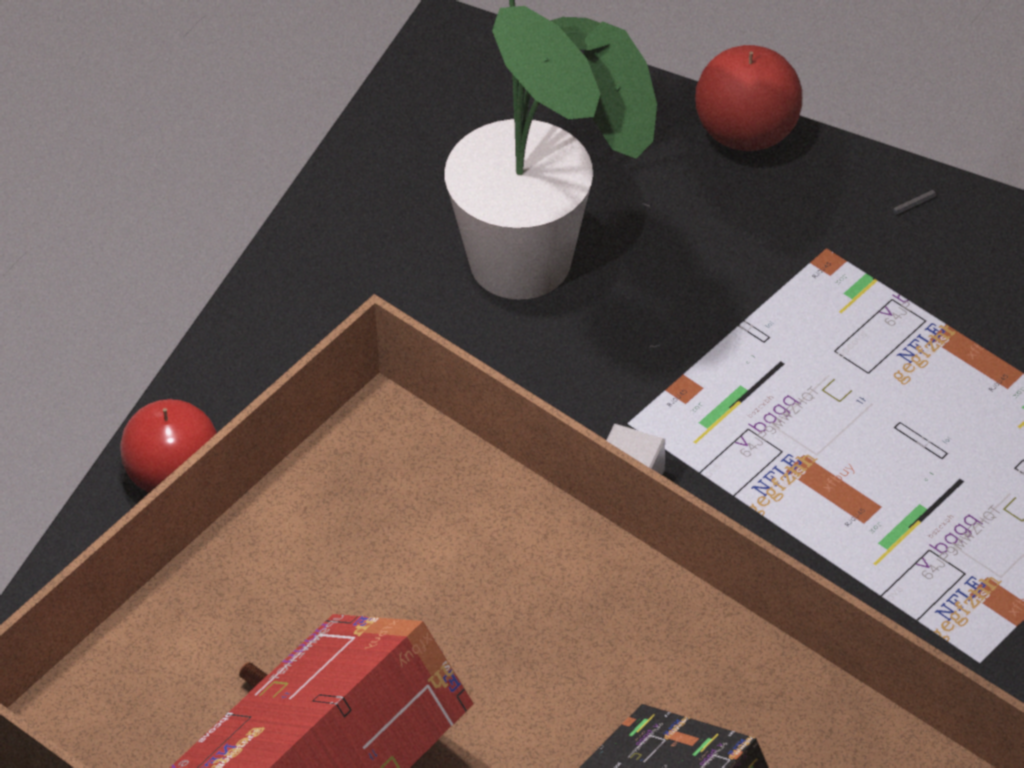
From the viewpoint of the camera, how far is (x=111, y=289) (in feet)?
12.08

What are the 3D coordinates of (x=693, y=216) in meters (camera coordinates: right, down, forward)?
(0.127, -0.117, 2.737)

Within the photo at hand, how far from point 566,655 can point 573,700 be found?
35 mm

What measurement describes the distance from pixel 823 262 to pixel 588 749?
44.2cm

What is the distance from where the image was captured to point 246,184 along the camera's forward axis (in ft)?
12.36

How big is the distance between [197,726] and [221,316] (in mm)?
344

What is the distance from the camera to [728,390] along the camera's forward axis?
263.5 cm

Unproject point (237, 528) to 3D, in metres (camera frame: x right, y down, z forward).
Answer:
(-0.180, 0.095, 2.562)

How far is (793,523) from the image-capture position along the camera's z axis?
2.56 meters

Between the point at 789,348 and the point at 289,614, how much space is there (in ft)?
1.31

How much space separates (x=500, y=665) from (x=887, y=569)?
26.2cm

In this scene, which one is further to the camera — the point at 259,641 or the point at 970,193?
the point at 970,193

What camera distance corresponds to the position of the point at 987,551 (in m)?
2.54

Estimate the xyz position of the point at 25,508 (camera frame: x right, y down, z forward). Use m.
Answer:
(-0.437, 0.112, 3.514)

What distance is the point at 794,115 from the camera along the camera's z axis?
2.75m

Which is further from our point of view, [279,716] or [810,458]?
[810,458]

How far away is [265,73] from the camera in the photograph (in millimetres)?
3862

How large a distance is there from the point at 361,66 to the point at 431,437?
1.31 metres

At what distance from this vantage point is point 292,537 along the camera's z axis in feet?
8.39

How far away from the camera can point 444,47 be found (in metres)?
2.85
